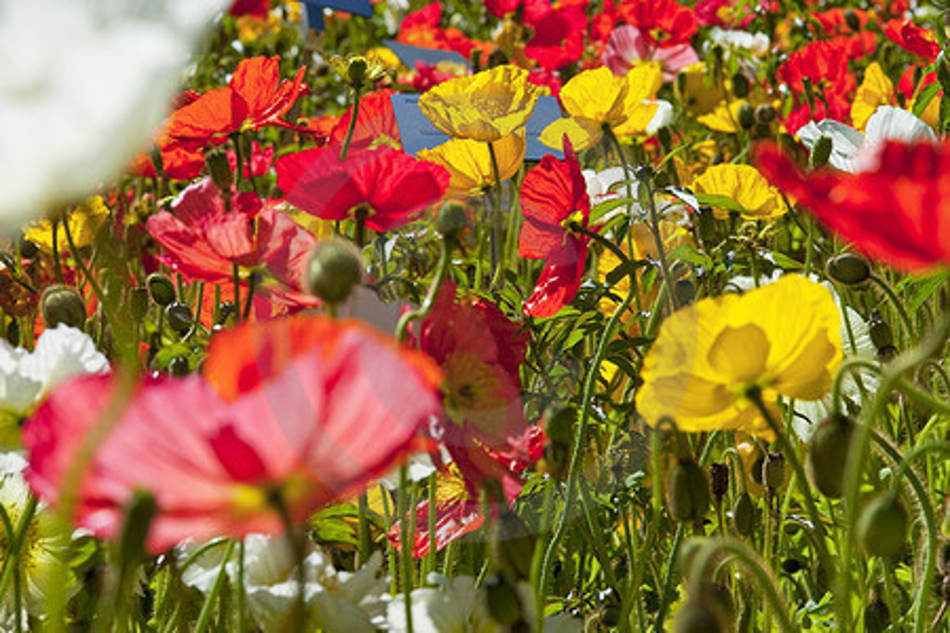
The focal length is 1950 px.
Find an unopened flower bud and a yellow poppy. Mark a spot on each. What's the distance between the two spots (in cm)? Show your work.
Unopened flower bud: pixel (830, 454), depth ≈ 61.3 cm
Yellow poppy: pixel (742, 357), depth ≈ 62.4 cm
Gap across the image ≈ 4.0 cm
Depth gap = 62.4 - 61.3 = 1.1 cm
Straight-line distance = sqrt(gap across the image^2 + depth gap^2) = sqrt(4.0^2 + 1.1^2) = 4.1 cm
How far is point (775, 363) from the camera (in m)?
0.636
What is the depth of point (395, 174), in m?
0.785
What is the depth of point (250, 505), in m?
0.491
